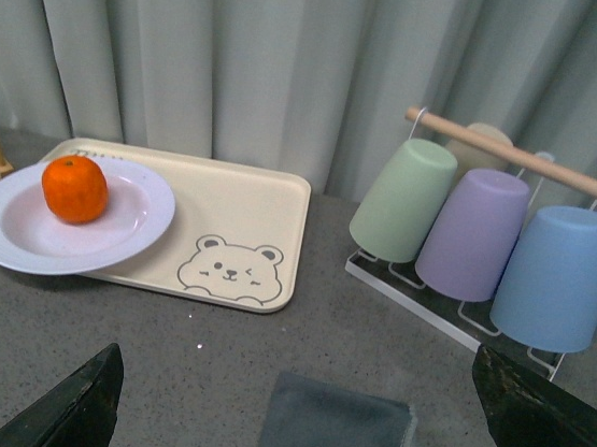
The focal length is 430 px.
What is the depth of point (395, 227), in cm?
41.4
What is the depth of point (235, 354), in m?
0.402
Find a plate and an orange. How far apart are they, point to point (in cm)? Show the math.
Plate: pixel (17, 238), depth ≈ 47.5 cm
Orange: pixel (75, 188), depth ≈ 47.9 cm
Difference across the image ≈ 8.5 cm
Depth difference = 47.9 - 47.5 = 0.4 cm
Straight-line distance = √(difference across the image² + depth difference²) = √(8.5² + 0.4²) = 8.5 cm
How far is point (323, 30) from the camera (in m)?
0.491
